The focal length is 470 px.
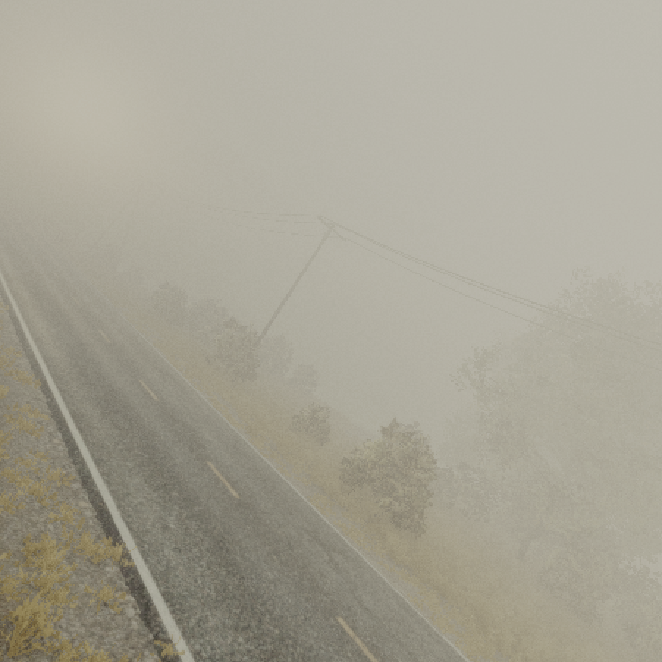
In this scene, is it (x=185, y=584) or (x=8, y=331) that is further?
(x=8, y=331)

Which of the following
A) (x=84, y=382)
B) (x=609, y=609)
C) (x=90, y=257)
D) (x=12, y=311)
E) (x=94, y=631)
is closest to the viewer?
(x=94, y=631)

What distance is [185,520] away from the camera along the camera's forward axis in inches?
401

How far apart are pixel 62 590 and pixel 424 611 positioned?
9473mm

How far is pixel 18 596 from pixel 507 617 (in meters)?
14.1

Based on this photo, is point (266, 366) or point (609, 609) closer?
point (609, 609)

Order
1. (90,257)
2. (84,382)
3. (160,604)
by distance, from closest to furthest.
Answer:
1. (160,604)
2. (84,382)
3. (90,257)

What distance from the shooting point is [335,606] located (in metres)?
9.98

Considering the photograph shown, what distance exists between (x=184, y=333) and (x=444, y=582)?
93.0ft

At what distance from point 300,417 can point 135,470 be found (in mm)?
14523

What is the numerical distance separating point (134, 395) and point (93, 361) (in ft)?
8.02

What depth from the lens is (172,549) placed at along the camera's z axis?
9002 millimetres

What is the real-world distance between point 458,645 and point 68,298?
23.4 meters

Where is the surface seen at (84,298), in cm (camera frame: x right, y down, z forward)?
(-1399, -197, 2811)

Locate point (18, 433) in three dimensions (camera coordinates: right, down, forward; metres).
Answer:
(-6.36, 2.05, 10.44)

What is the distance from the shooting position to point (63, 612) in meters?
6.75

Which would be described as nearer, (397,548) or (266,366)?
(397,548)

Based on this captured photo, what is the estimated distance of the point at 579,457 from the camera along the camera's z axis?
24.6m

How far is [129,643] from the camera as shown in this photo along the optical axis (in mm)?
6826

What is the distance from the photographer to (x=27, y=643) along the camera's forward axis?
5.81m

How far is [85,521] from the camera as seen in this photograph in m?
8.81

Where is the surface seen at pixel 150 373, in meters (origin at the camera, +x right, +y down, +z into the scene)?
(-7.21, 1.64, 19.92)

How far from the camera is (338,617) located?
9658 mm
